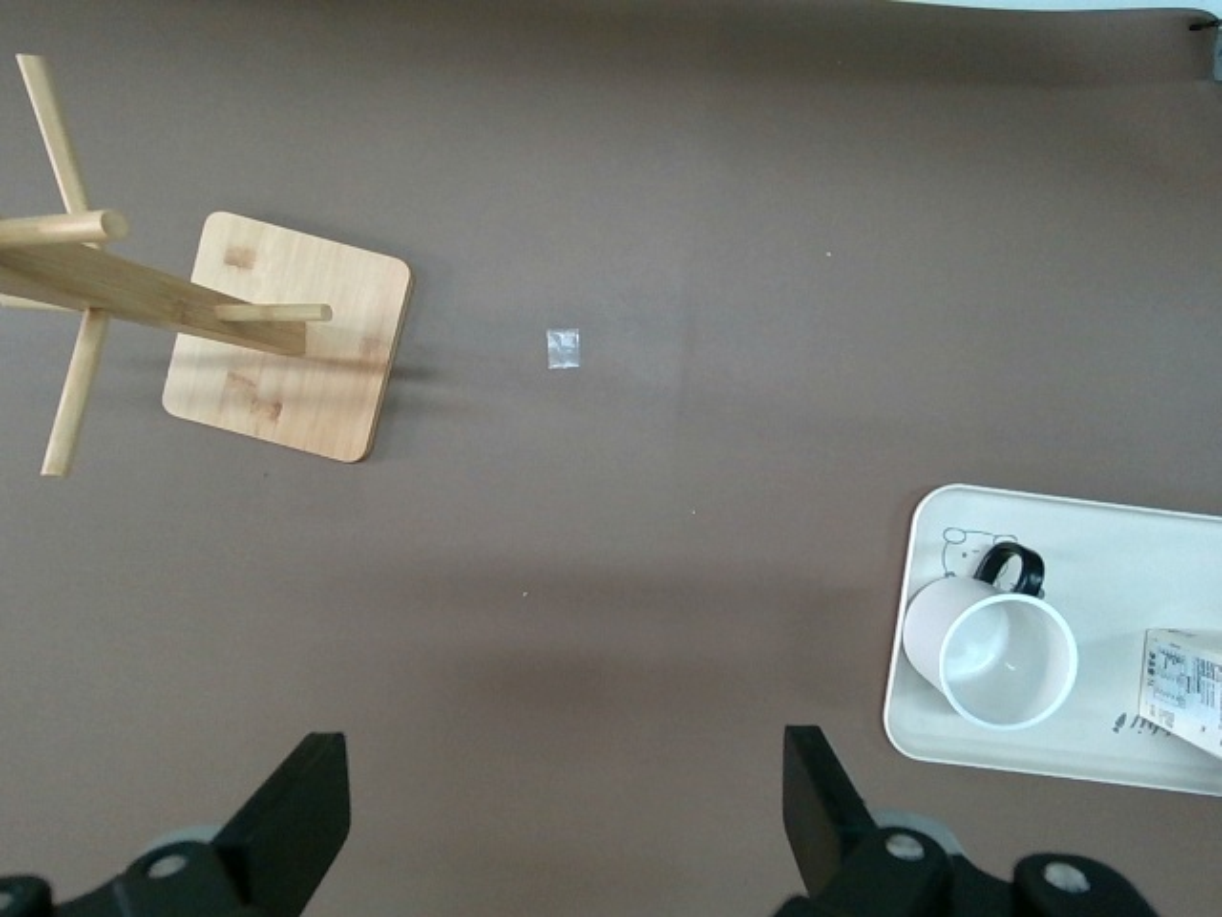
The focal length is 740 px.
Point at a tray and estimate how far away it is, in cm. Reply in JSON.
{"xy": [1131, 568], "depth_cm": 57.8}
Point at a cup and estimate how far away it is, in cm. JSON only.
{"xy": [999, 650], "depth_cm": 57.7}
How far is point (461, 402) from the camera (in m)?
0.57
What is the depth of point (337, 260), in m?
0.56
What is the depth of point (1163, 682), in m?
0.57
